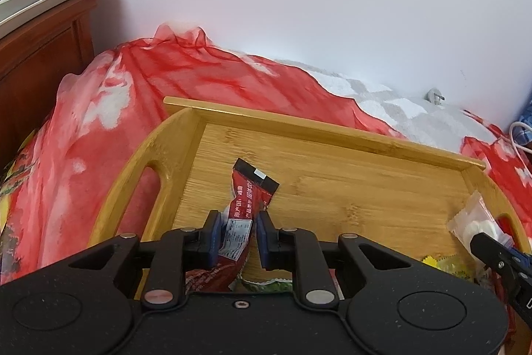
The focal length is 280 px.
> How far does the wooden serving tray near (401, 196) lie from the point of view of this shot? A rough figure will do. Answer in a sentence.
The wooden serving tray near (401, 196) lies at roughly 0.22 m from the camera.
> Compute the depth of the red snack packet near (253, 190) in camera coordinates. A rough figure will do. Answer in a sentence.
The depth of the red snack packet near (253, 190) is 0.17 m.
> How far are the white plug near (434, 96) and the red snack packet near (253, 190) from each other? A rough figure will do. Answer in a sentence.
The distance separating the white plug near (434, 96) and the red snack packet near (253, 190) is roughly 0.49 m.
